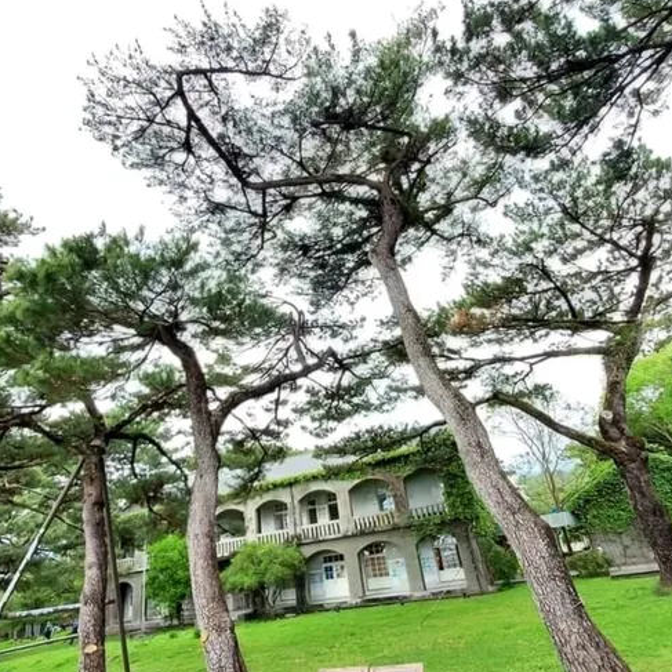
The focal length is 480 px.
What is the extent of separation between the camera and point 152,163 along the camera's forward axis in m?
7.31

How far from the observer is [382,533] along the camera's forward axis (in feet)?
64.9

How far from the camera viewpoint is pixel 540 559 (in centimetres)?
479

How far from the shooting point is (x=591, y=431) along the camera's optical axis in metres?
23.4

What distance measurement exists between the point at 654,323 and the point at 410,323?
5.56 metres

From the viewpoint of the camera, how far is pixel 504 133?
22.6ft

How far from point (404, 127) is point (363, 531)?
1684 centimetres

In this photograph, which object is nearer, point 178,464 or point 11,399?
point 11,399

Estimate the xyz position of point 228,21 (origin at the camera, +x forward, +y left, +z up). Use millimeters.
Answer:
(5990, 1357, 3953)

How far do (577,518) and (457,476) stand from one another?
14.2ft

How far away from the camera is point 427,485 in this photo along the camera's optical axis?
2054cm

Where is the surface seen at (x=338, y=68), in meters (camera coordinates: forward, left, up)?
(6.89, -0.03, 3.84)

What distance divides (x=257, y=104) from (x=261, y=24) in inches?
43.1

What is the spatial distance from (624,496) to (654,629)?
1167 centimetres

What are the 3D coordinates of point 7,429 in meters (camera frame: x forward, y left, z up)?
(8.45, 5.94, -1.69)

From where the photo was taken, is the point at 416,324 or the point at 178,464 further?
the point at 178,464

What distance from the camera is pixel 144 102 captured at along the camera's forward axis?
21.6ft

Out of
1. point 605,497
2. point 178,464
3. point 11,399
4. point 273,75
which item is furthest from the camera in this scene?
point 605,497

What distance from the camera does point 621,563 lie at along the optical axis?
16.8m

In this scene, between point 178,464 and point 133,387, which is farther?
point 178,464

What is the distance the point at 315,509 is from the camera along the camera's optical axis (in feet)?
74.8

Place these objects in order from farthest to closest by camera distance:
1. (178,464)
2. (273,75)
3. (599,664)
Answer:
(178,464) → (273,75) → (599,664)

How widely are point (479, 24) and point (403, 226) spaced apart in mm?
3098
